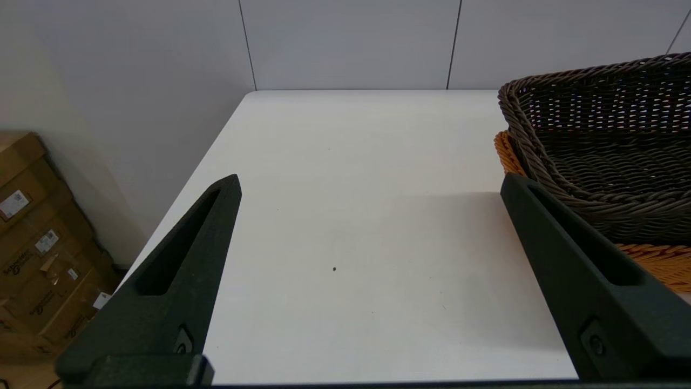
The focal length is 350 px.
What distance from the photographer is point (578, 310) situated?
82mm

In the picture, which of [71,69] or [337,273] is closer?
[337,273]

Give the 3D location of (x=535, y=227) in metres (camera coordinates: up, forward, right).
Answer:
(-0.008, 0.102, 0.055)

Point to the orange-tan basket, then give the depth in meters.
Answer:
[655, 260], 0.264 meters

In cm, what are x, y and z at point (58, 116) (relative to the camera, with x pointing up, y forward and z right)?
(20.1, 84.0, -71.3)

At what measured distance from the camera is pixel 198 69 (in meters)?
0.711

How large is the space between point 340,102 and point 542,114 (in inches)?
14.72

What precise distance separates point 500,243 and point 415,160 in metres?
0.185

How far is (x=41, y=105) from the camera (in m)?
0.822

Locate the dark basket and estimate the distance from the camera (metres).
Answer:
(604, 146), 0.438 metres

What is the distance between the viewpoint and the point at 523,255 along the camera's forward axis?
38.0 centimetres

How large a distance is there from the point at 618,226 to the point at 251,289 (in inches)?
12.45

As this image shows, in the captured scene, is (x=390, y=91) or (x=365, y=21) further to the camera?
(x=390, y=91)

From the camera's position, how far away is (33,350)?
3.231ft

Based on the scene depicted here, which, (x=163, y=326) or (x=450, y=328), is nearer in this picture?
(x=163, y=326)

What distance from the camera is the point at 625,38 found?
65.9cm

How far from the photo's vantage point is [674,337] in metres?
0.063

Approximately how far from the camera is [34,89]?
2.605 feet

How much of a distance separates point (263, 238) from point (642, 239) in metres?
0.354
